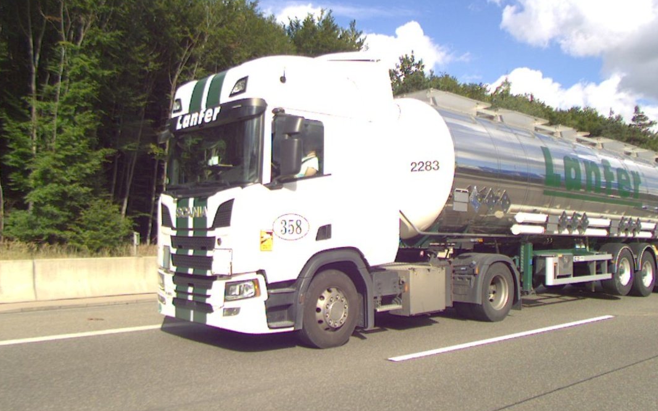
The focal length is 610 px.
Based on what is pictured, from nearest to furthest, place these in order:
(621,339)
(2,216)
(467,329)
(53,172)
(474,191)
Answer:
(621,339) → (467,329) → (474,191) → (53,172) → (2,216)

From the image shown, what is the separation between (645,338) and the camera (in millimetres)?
8600

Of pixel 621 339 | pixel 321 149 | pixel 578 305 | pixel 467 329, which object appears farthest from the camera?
pixel 578 305

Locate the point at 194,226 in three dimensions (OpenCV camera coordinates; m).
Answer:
(-1.91, 0.28, 8.60)

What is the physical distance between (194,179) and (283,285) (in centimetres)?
253

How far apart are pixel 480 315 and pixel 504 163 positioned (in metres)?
2.54

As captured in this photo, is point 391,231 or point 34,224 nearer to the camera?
point 391,231

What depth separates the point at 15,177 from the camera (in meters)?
35.1

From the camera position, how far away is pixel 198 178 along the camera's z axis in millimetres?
9019

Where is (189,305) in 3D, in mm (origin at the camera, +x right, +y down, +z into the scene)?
(-2005, 1377, 8654)

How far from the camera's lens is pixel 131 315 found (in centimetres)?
1012

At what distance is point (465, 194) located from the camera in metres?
9.81

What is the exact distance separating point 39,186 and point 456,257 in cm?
2871

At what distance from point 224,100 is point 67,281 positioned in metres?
5.93

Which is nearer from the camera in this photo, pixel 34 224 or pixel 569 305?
pixel 569 305

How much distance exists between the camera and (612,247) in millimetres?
13779

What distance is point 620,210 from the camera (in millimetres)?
13944

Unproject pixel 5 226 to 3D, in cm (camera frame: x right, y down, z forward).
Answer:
(-1926, 123, 3576)

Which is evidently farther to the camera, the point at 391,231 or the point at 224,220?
the point at 391,231

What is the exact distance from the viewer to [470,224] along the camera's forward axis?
10.8 meters

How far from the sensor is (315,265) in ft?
26.7

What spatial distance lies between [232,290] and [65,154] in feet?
104

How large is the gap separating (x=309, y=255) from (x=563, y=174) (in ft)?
20.8
